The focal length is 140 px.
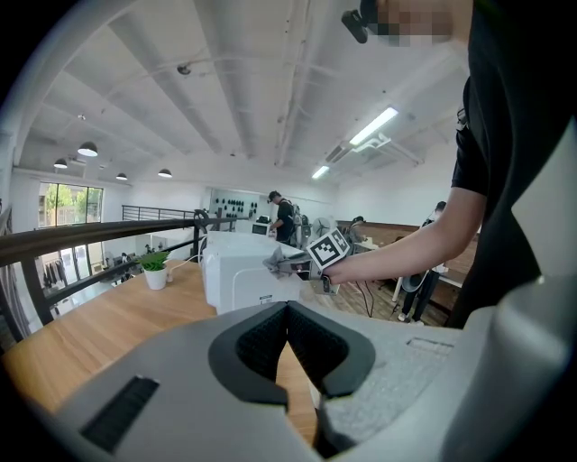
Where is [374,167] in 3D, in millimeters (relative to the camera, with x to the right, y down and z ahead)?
(2640, -1980, 3542)

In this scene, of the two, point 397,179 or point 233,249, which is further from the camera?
point 397,179

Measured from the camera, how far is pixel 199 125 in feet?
9.991

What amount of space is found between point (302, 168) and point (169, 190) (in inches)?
221.73

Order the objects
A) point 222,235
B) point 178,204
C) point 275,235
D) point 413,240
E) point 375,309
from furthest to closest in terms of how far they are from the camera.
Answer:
point 178,204 → point 275,235 → point 375,309 → point 222,235 → point 413,240

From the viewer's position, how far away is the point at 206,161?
4687mm

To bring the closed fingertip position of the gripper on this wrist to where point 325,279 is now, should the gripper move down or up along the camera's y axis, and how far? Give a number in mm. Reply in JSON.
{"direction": "down", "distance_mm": 67}

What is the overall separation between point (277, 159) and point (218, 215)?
3.223 m

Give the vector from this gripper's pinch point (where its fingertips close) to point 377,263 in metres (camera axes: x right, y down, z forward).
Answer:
(0.188, 0.017, 0.156)

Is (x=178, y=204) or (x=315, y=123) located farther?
(x=178, y=204)

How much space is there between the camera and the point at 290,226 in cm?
257.2

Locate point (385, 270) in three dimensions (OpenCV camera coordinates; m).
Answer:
(0.212, 0.083, 0.256)

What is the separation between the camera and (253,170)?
5075 mm

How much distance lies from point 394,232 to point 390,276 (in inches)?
137.82

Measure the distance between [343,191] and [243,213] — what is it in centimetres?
414.4

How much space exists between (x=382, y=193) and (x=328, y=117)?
2.417m

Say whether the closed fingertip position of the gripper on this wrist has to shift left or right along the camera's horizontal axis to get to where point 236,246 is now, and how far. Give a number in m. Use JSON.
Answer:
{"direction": "left", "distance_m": 0.180}

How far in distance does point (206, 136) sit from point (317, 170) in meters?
3.933

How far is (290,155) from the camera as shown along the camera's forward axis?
4491mm

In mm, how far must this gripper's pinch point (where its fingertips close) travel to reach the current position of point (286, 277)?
361

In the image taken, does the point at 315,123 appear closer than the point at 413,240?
No

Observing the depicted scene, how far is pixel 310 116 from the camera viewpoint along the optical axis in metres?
2.499

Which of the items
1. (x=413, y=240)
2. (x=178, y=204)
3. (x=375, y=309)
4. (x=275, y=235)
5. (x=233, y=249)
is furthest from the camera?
(x=178, y=204)

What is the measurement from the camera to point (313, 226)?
17.717 ft

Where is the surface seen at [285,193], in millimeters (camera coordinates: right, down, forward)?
(-108, -1546, 5346)

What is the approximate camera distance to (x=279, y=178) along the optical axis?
5.238m

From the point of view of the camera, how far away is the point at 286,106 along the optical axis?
2.157 metres
